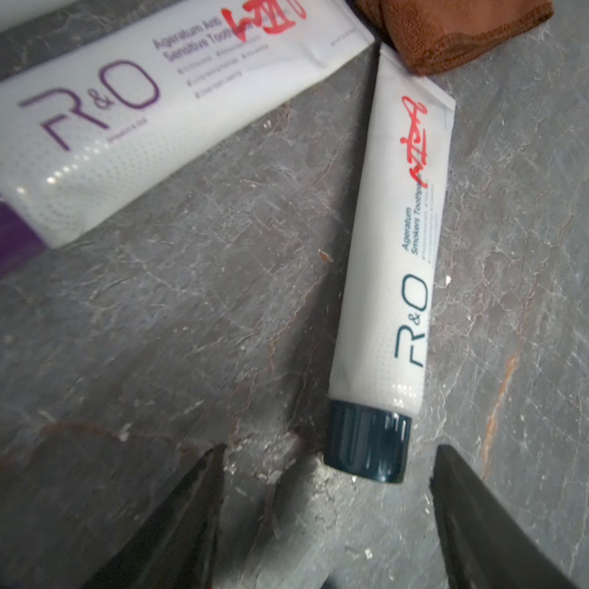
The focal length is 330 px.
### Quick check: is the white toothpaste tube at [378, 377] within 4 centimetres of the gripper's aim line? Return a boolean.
true

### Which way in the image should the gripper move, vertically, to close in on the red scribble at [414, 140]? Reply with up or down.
up

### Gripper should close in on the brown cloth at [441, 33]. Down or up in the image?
up

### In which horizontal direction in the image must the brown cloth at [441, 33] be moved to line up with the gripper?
left

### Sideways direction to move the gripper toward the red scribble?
right

